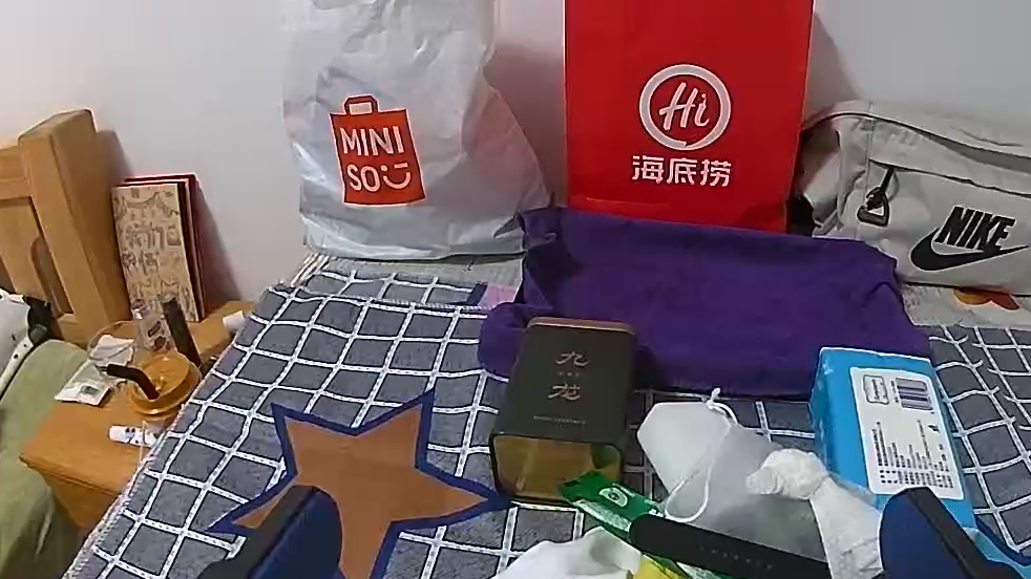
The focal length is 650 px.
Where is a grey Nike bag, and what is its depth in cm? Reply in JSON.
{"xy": [949, 199], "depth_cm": 59.2}
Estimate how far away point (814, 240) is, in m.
0.633
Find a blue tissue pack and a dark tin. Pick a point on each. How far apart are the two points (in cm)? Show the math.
Blue tissue pack: at (889, 430), depth ≈ 38.2 cm
Dark tin: at (565, 404), depth ≈ 39.0 cm
Offset across the image ≈ 20.7 cm
Depth offset = 39.0 − 38.2 = 0.8 cm
Distance = √(offset across the image² + depth offset²) = √(20.7² + 0.8²) = 20.7 cm
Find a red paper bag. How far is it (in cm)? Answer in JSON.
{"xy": [685, 103], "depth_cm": 58.3}
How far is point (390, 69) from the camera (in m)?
0.495
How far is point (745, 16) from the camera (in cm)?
53.3
